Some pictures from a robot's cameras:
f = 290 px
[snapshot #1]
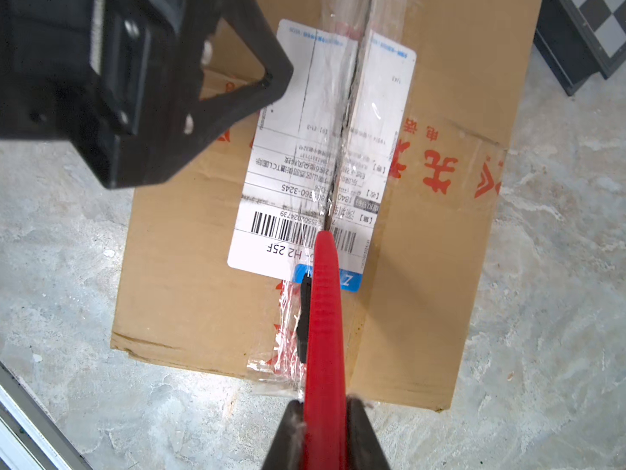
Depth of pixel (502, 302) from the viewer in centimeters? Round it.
32

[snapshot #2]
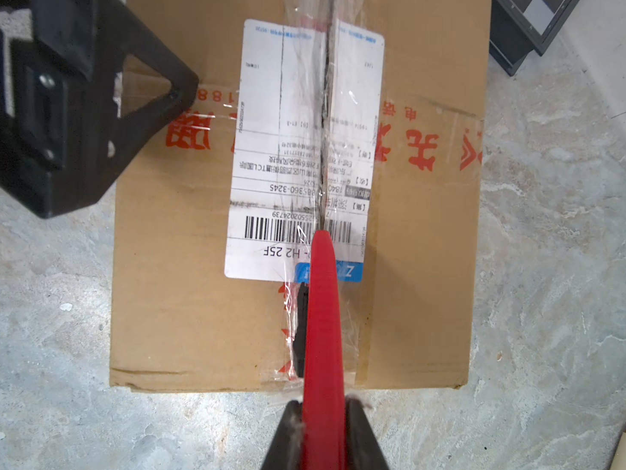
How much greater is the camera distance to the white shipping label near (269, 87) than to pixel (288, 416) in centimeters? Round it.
8

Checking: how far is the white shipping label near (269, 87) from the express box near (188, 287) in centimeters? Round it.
11

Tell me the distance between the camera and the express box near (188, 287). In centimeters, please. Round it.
15

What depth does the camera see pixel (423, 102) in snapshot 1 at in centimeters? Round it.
17

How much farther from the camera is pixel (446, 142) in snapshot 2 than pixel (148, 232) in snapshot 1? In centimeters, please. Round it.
2

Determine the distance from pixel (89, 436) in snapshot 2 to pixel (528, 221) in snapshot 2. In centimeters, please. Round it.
50

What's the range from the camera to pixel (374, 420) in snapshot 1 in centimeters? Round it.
30

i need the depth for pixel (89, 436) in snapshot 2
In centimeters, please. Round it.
25

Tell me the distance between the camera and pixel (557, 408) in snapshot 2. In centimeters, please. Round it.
34

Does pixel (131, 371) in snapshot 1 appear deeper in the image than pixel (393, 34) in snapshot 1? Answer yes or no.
yes

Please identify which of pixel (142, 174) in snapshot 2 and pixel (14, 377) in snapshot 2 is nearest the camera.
pixel (142, 174) in snapshot 2

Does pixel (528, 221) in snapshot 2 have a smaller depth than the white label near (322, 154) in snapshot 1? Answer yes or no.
no

